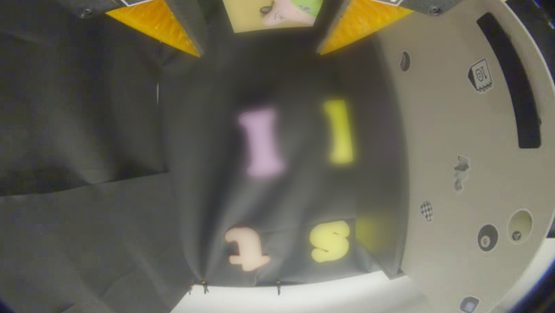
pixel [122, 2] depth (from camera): 0.054 metres.
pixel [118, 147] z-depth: 0.599 metres.
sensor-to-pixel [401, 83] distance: 0.389 metres.
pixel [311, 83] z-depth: 0.950 metres.
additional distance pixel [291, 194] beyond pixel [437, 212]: 0.648 metres.
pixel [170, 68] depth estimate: 0.873 metres.
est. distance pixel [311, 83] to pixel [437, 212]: 0.814 metres.
